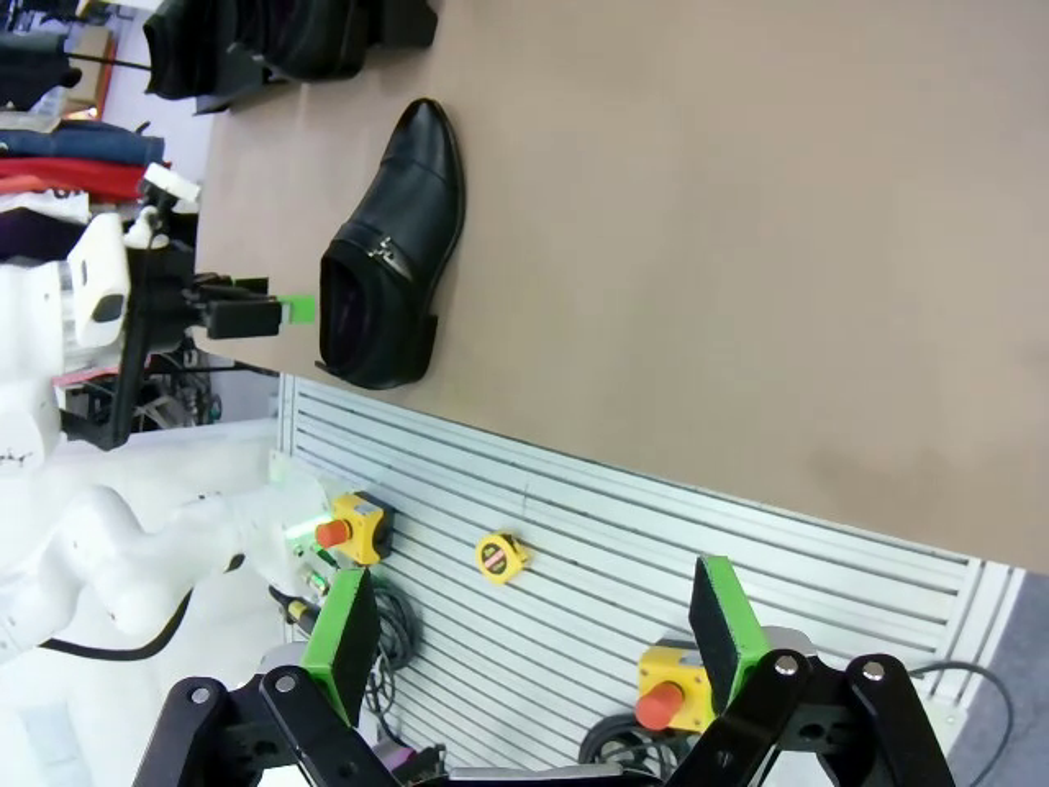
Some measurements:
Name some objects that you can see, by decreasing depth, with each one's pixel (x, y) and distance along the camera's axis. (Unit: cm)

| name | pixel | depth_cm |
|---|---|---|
| red folded clothing | [107, 182] | 128.9 |
| blue folded jeans | [79, 140] | 119.3 |
| yellow tape measure | [500, 556] | 69.1 |
| black leather shoe | [382, 269] | 48.3 |

